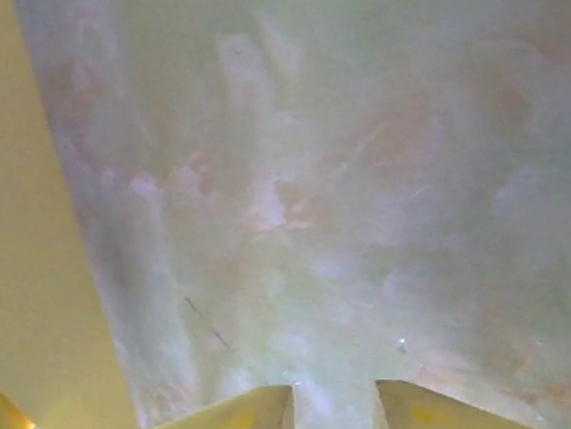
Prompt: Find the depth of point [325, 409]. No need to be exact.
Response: The depth of point [325, 409] is 136 mm.

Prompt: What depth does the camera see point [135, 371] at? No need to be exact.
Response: The distance between the lens and point [135, 371] is 219 mm.

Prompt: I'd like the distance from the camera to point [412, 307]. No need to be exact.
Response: From the viewpoint of this photo, point [412, 307] is 106 mm away.

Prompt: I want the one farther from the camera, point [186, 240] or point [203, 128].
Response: Out of point [186, 240] and point [203, 128], the one further from the camera is point [186, 240].

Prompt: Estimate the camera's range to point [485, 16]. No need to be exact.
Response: Measured from the camera, point [485, 16] is 78 mm away.

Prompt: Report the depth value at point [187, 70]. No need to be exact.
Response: Point [187, 70] is at a depth of 135 mm.

